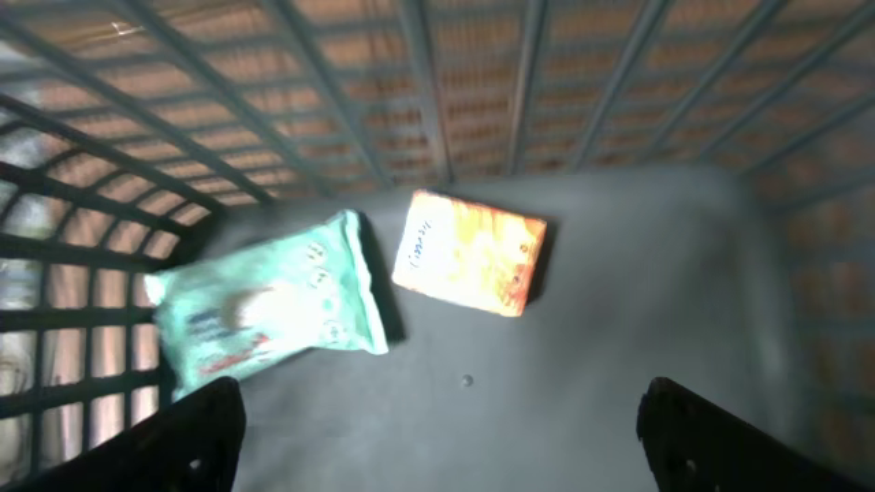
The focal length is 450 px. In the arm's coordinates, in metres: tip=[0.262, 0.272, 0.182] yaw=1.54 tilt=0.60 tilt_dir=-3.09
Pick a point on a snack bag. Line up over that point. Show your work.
Snack bag: pixel (469, 248)
Where the gripper would land: (454, 345)
Offset right in the picture ≈ 0.008 m
Offset up in the picture ≈ 0.053 m
Picture right, in the arm's axes = (cos(yaw), sin(yaw)) = (cos(1.54), sin(1.54)) = (0.031, 1.000)
Picture up, in the arm's axes = (-sin(yaw), cos(yaw)) = (-1.000, 0.031)
Move = offset right × picture right + offset up × picture up = 0.008 × (0.031, 1.000) + 0.053 × (-1.000, 0.031) = (-0.053, 0.010) m
New position = tip + move = (0.262, 0.272) + (-0.053, 0.010) = (0.209, 0.282) m
Length of the move = √((-0.053)² + 0.010²) = 0.054 m
Lined up to begin with (within 0.02 m)? 0.054 ≥ 0.02, so no
